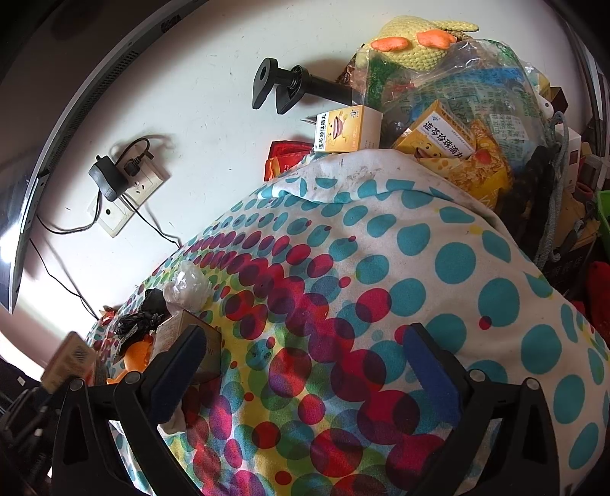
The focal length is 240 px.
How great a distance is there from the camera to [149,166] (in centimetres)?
29.8

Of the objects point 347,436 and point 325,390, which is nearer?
point 347,436

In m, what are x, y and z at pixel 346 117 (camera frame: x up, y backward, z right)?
(0.148, -0.210, 0.044)

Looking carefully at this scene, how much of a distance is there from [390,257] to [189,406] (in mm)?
199

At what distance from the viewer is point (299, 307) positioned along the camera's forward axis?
6.51 inches

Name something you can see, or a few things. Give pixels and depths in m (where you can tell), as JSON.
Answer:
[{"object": "brown box", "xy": [179, 330]}, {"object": "dotted cloth", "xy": [419, 248], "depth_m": 0.132}, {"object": "knitted duck", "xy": [416, 42]}]

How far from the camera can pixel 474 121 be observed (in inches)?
6.38

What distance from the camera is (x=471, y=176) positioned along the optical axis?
0.142 meters

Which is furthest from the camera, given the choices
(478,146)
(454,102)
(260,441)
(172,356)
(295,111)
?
(295,111)

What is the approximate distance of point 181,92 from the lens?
0.251 metres

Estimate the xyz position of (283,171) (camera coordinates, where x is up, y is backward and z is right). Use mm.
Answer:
(144, -363, -34)

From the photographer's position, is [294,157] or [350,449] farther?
[294,157]

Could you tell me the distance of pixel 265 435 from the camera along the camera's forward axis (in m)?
0.108

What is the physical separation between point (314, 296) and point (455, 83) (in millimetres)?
284

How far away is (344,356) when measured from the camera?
0.124m

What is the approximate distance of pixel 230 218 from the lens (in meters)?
0.356

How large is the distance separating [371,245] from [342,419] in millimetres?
117

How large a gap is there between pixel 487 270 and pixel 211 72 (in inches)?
15.52
